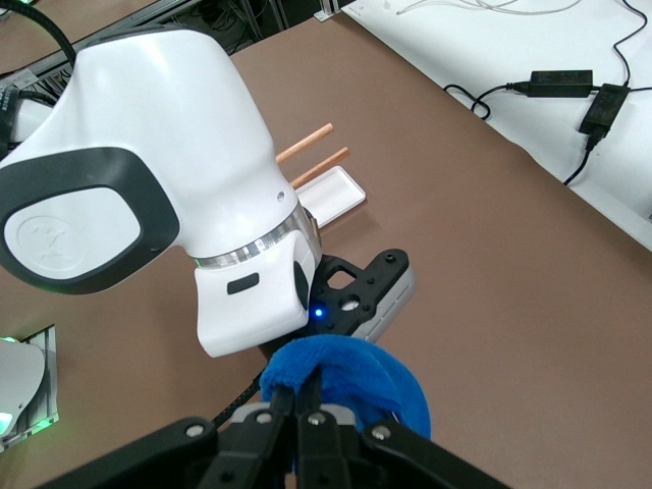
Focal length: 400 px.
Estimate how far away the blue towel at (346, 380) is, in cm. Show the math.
Actual size ≈ 6.4 cm
Endpoints: (272, 357), (427, 405)
Size in pixels = √((427 - 272)² + (405 - 357)²) = 162 px
Depth = focal length × actual size / size in pixels = 400 × 6.4 / 162 = 15.8 cm
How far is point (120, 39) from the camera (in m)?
0.191
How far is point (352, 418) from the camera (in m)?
0.128
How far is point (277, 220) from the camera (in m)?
0.240
